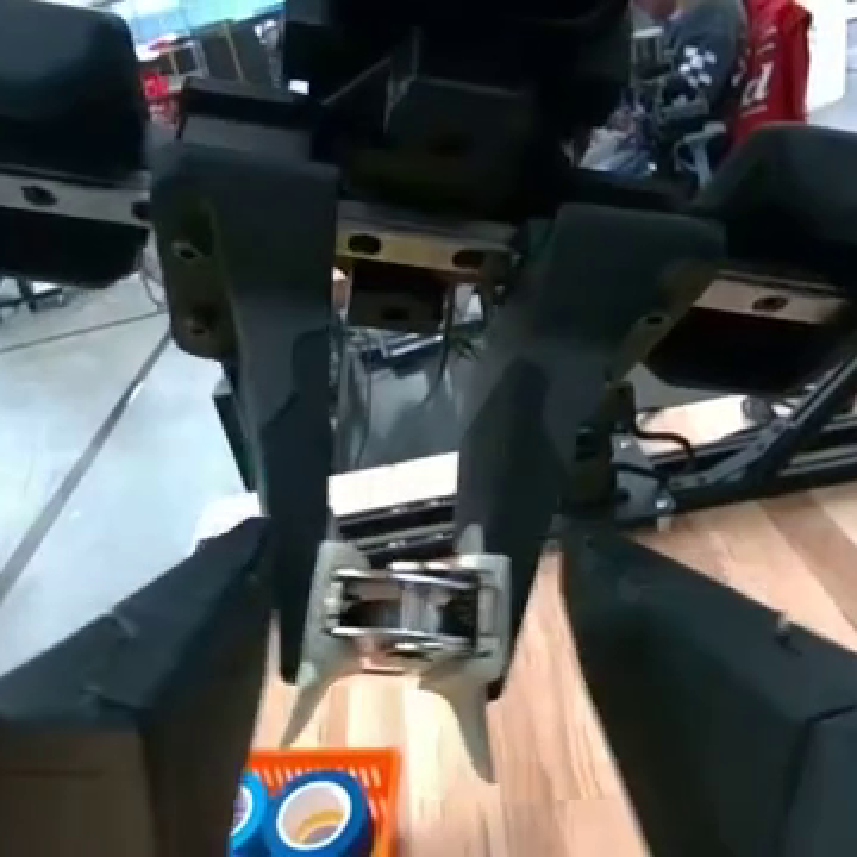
The correct sideways move for the gripper to line up with the blue tape roll near 317,812 is to the left.
Shifting the orange basket near 372,765 onto where the blue tape roll near 317,812 is means going, along the camera's axes, 0.03 m left, 0.02 m down and 0.02 m back.
